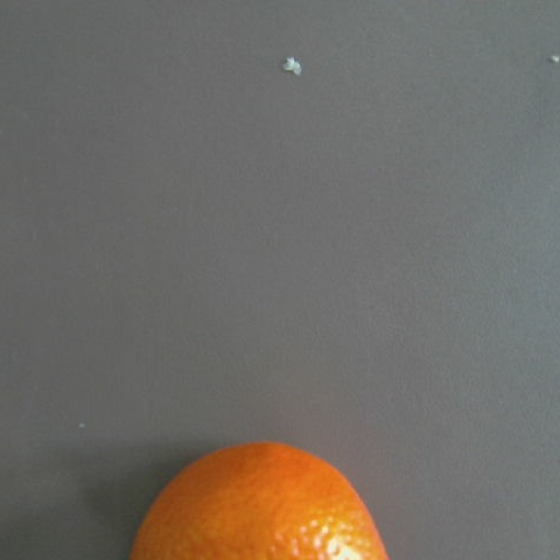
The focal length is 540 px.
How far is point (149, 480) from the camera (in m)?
0.177
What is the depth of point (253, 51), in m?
0.179
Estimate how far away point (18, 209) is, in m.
0.182
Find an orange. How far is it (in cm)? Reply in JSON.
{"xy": [252, 501], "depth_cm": 12.8}
